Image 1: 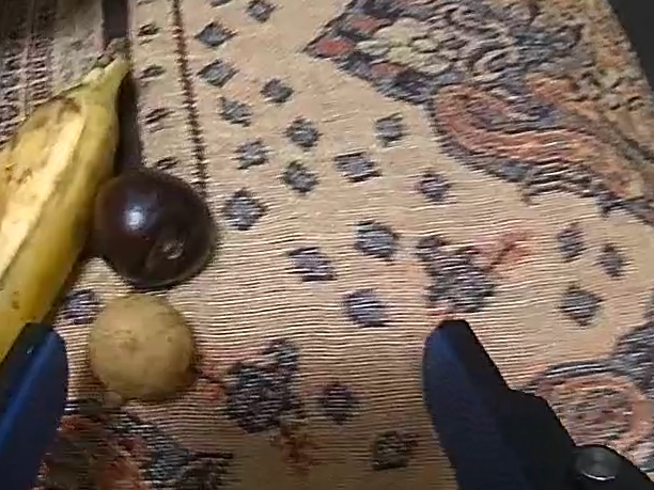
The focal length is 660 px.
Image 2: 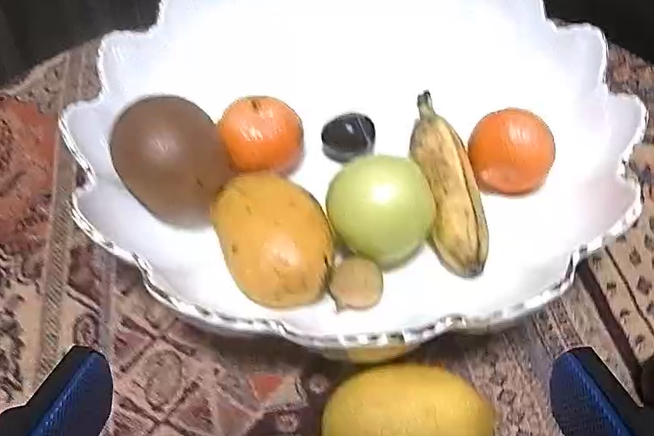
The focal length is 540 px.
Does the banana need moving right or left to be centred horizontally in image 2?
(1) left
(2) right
1
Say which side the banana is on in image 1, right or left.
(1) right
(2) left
2
